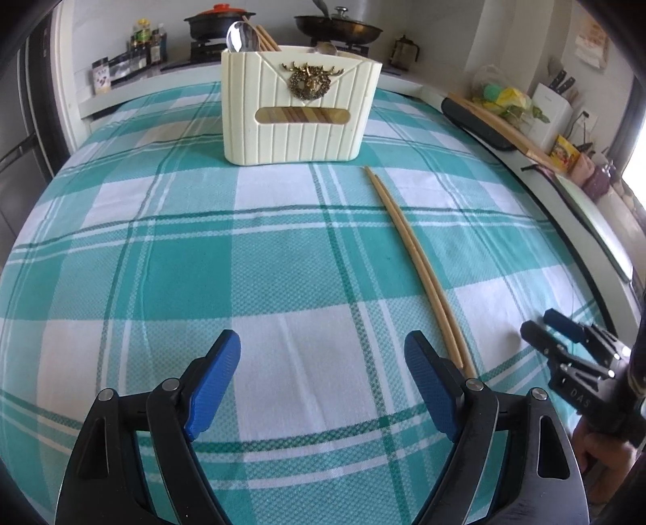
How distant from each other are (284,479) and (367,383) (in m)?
0.072

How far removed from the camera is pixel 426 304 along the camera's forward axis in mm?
170

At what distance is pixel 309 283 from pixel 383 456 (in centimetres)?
11.9

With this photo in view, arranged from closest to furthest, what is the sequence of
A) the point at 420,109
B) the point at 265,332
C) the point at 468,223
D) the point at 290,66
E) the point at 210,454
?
1. the point at 210,454
2. the point at 265,332
3. the point at 290,66
4. the point at 468,223
5. the point at 420,109

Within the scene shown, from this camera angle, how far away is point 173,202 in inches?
7.63

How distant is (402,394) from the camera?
12.8cm

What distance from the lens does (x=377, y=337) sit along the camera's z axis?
0.486 ft

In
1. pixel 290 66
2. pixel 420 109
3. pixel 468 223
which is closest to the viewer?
pixel 290 66

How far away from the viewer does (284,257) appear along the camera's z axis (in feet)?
0.582

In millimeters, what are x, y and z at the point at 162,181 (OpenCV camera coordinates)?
(-164, -89, 210)

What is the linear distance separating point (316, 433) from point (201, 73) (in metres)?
0.698

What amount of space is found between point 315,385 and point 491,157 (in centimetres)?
56.8

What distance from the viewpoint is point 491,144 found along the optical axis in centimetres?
39.9

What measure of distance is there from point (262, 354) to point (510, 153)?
0.558 meters

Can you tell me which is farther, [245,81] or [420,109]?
[420,109]

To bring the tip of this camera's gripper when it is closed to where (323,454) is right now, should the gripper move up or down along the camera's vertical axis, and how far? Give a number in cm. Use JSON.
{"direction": "down", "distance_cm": 6.2}

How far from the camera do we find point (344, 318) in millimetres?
154

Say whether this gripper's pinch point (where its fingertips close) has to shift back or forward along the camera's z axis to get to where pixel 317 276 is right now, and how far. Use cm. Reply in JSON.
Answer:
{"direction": "forward", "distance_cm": 4.0}

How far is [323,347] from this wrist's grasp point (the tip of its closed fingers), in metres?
0.016

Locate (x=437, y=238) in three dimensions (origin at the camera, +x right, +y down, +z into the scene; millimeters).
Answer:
(109, -27, 215)

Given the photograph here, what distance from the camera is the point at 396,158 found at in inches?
11.80

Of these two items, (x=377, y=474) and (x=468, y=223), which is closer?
(x=377, y=474)

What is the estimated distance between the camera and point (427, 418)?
120mm

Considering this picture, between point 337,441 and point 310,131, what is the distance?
25.8cm

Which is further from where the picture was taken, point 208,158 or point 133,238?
point 208,158

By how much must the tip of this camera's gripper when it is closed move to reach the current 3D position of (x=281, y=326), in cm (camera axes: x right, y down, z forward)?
(-2.3, 0.0, 1.5)

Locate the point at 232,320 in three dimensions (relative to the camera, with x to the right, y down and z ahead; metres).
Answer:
(-0.054, 0.032, 0.142)
